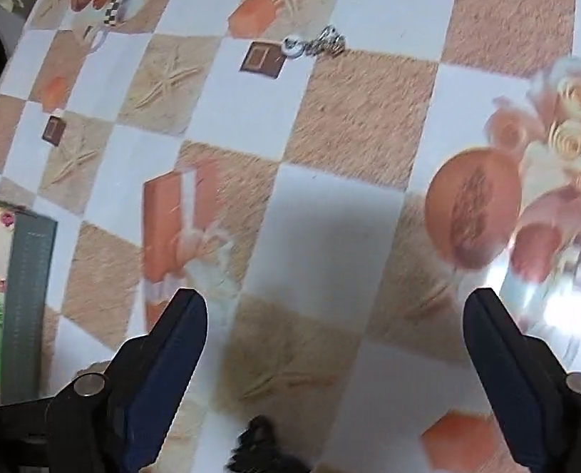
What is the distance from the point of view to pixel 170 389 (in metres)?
0.093

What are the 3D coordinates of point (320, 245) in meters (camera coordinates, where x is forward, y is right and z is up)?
(0.203, 0.014, -0.004)

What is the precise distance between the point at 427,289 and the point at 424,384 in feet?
0.139

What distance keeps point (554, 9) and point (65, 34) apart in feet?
1.179

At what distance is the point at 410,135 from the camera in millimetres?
192

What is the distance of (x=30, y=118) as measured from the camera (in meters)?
0.308

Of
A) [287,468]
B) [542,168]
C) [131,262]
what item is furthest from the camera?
[131,262]

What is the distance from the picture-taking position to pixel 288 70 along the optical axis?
22.1 centimetres

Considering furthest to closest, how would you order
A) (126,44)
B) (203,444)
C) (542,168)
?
(126,44)
(203,444)
(542,168)

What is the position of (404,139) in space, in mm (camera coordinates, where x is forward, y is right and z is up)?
(193, 52, 44)

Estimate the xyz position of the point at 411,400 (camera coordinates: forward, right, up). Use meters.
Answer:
(0.178, 0.051, -0.073)

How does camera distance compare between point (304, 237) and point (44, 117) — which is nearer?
point (304, 237)

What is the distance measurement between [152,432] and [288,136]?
0.165 meters

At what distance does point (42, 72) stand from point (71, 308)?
20.0 centimetres

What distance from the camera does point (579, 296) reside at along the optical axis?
0.155 meters

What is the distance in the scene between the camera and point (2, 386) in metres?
0.239

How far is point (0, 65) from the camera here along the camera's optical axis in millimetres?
827

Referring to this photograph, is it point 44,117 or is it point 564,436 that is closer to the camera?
point 564,436

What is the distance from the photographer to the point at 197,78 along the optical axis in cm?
24.5

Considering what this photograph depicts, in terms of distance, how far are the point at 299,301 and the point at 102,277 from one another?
0.131 metres

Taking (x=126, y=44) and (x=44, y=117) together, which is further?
(x=44, y=117)

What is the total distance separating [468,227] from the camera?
178 mm

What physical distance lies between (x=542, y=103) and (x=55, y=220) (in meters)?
0.306
